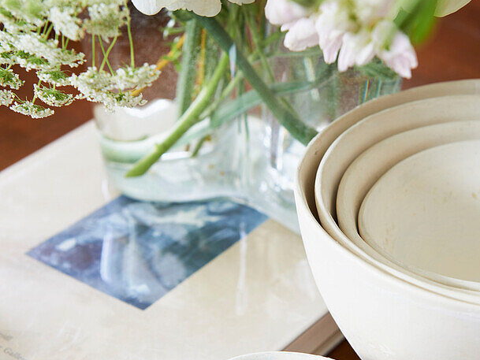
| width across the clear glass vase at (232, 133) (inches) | 5.4 |
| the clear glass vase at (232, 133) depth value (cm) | 75.2 |
